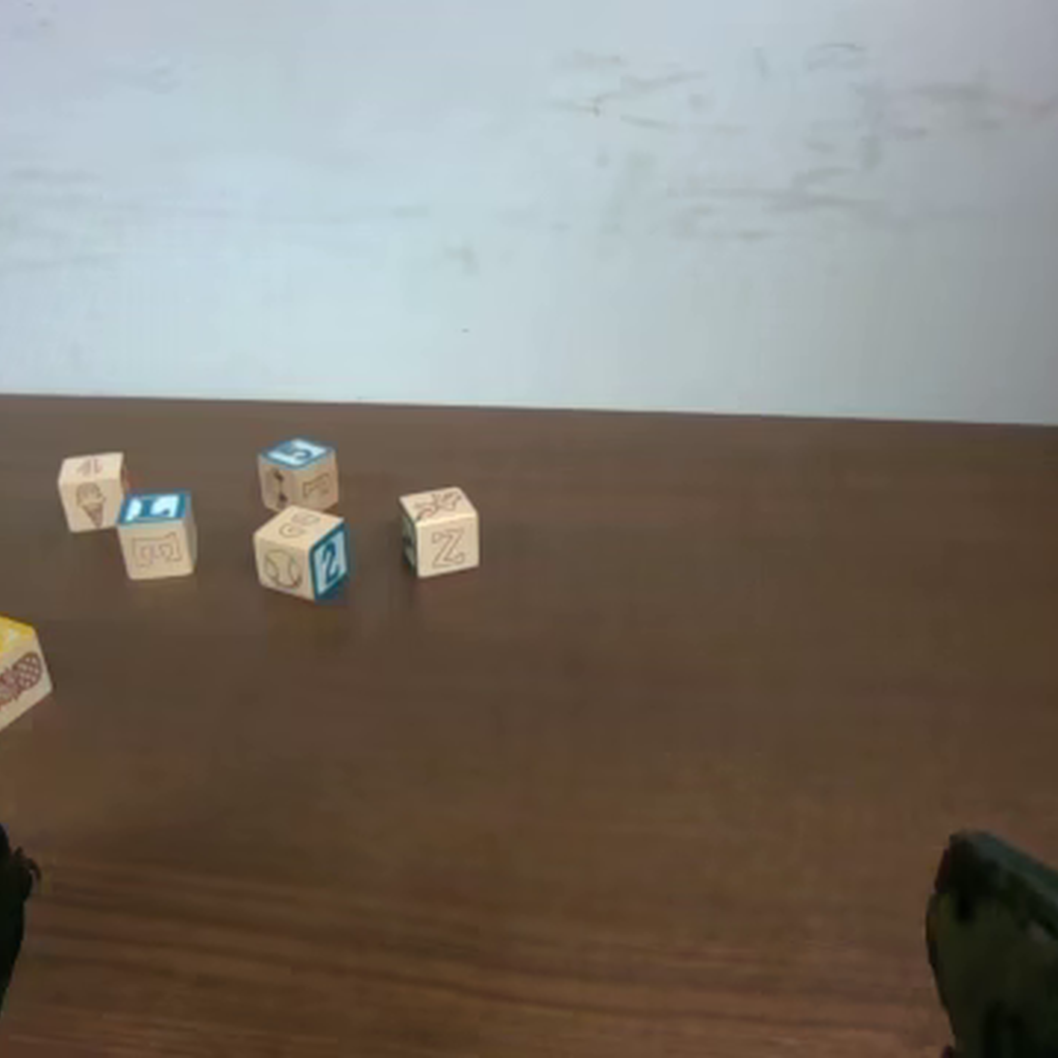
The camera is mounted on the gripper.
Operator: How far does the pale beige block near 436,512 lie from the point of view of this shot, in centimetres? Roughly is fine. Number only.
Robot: 44
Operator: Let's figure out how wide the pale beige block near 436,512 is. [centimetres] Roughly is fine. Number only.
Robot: 3
